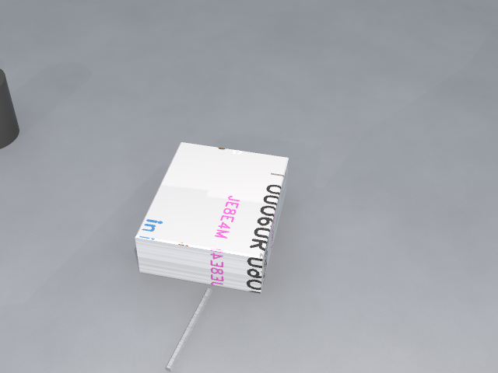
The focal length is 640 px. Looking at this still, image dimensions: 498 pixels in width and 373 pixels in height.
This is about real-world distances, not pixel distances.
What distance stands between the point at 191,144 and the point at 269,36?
0.211 m

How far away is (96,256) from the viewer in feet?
1.210

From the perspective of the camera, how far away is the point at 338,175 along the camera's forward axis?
0.429 metres

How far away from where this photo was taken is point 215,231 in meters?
0.345

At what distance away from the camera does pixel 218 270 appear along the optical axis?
34.5 centimetres

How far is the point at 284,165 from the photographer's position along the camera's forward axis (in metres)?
0.389

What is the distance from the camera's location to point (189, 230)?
34.5 centimetres

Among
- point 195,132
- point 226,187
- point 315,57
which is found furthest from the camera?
point 315,57

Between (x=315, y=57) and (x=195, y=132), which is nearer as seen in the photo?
(x=195, y=132)

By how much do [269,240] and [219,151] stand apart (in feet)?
0.242

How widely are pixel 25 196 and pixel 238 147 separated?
14.6 cm

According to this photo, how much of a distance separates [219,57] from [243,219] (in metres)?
0.232

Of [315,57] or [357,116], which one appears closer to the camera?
[357,116]

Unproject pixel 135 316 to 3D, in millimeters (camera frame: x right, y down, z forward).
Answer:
(-60, 69, 338)

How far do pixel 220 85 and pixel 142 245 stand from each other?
20.3cm

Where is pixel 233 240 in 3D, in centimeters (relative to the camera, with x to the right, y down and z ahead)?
(-0.9, 2.9, 34.0)

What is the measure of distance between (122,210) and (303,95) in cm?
18.2

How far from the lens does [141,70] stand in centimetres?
52.5

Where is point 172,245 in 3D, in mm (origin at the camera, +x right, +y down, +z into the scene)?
(-41, 32, 340)

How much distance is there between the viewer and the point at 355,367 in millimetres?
317

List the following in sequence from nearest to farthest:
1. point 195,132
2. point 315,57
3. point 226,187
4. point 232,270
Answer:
point 232,270
point 226,187
point 195,132
point 315,57

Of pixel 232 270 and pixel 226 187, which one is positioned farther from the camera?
pixel 226 187

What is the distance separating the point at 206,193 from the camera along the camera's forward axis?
368mm
